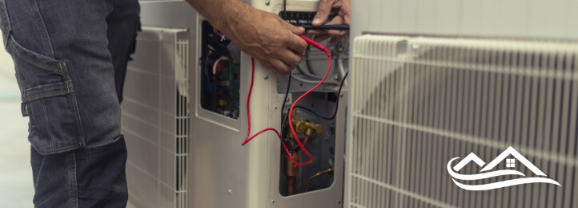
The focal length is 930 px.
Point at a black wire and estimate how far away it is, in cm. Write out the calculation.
Pixel: (336, 103)
Edges: (283, 123), (348, 74)
Span in the image = √((348 - 283)² + (123 - 74)²) = 81 px
True span ≈ 18.0 cm
Distance from the camera = focal length × true span / span in the image = 930 × 18.0 / 81 = 206.7 cm
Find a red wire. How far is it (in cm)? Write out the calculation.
Pixel: (290, 109)
Edges: (277, 135), (314, 42)
Span in the image = √((314 - 277)² + (135 - 42)²) = 100 px
True span ≈ 21.1 cm
Distance from the camera = focal length × true span / span in the image = 930 × 21.1 / 100 = 196.2 cm
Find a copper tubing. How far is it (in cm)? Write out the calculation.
Pixel: (291, 173)
Edges: (291, 194), (293, 154)
Span in the image = √((293 - 291)² + (194 - 154)²) = 40 px
True span ≈ 9.0 cm
Distance from the camera = focal length × true span / span in the image = 930 × 9.0 / 40 = 209.2 cm
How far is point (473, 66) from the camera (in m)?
1.47
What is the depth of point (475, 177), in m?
1.49
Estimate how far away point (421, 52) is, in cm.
153.5
